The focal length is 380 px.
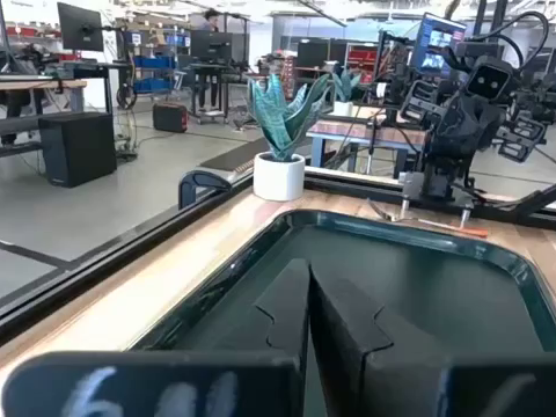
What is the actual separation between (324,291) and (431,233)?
0.54 m

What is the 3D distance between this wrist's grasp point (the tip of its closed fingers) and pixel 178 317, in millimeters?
291

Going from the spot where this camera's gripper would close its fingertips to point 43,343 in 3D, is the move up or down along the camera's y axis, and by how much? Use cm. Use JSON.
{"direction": "down", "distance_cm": 10.4}

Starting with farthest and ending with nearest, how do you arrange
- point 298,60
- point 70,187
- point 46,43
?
point 298,60 → point 46,43 → point 70,187

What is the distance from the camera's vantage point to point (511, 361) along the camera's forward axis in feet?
0.12

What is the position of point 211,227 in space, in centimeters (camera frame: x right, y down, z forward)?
(-10.6, 3.1, 60.1)

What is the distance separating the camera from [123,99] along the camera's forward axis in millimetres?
4993

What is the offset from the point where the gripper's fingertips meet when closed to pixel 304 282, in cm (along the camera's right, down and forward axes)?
(-0.4, -0.3, -2.3)

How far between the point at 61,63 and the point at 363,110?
3401mm

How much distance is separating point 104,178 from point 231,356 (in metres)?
4.06

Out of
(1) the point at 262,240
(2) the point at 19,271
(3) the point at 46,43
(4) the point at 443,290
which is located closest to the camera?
(4) the point at 443,290

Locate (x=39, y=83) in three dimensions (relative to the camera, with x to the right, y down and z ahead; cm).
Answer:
(-212.4, -111.1, 332.6)

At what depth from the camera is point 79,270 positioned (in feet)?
1.41

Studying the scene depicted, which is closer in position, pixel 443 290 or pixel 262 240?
pixel 443 290

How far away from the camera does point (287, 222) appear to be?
602 millimetres

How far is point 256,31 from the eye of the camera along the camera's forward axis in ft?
16.23

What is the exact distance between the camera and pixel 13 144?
351.9cm

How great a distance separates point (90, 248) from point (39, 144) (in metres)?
1.69

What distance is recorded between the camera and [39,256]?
2.26 meters

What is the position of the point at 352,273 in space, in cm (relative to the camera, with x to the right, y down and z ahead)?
(9.7, 8.5, 48.8)

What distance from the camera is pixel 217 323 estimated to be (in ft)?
1.25

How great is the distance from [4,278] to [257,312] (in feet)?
8.12

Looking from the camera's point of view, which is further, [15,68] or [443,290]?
[15,68]

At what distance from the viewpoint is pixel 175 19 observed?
5.13 metres

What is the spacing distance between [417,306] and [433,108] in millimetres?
303

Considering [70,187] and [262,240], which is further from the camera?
[70,187]

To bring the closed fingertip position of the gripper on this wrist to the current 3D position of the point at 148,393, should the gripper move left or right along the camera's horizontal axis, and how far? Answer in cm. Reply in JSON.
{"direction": "left", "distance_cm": 2.2}
